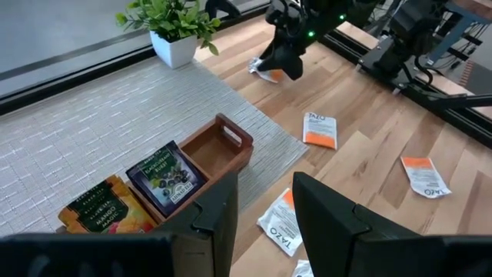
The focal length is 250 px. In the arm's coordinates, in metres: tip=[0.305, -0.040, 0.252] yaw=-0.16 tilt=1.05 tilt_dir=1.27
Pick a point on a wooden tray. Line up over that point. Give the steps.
Wooden tray: at (217, 147)
Going straight down, the gripper lands: below the picture
Gap right in the picture ≈ -0.005 m
Gap up in the picture ≈ 0.196 m
Picture right, in the arm's axes = (cos(yaw), sin(yaw)) = (cos(-0.16), sin(-0.16)) = (0.987, -0.159)
Picture up, in the arm's axes = (-sin(yaw), cos(yaw)) = (0.159, 0.987)
Move = gap right * picture right + gap up * picture up = -0.005 * (0.987, -0.159) + 0.196 * (0.159, 0.987) = (0.026, 0.194) m
New position = tip + move = (0.305, -0.040) + (0.026, 0.194) = (0.331, 0.154) m
Length of the move = sqrt(0.026^2 + 0.194^2) = 0.196 m
Already lined up (within 0.02 m)? 0.196 >= 0.02, so no
